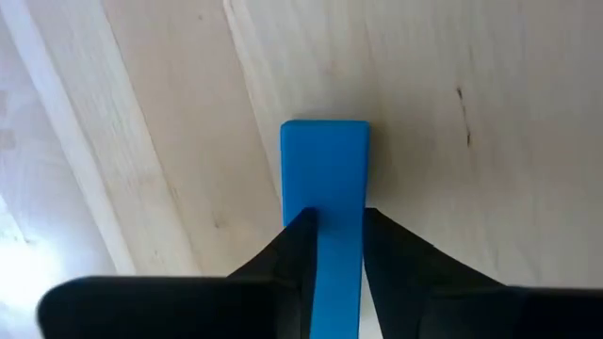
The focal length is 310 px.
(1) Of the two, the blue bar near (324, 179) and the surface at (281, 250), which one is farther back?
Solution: the blue bar near (324, 179)
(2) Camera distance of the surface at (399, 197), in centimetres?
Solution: 11.4 centimetres
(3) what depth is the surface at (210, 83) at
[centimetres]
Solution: 11.4 centimetres
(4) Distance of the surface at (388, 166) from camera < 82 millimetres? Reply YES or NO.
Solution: NO
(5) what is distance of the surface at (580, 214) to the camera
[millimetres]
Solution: 105 millimetres
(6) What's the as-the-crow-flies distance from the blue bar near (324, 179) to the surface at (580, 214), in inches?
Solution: 3.6 inches
